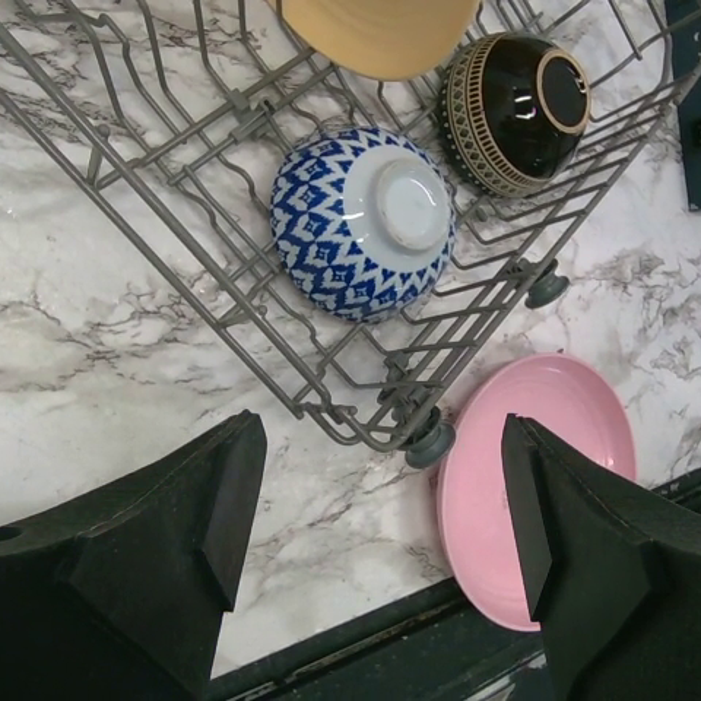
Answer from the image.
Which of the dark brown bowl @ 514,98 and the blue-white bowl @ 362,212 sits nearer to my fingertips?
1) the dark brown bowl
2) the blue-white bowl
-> 2)
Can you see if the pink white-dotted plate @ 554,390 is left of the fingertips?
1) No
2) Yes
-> 1)
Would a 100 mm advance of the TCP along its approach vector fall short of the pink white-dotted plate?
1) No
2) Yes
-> 2)
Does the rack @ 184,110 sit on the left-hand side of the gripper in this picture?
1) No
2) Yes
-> 2)
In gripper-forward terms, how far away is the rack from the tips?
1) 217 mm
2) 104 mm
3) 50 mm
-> 1)
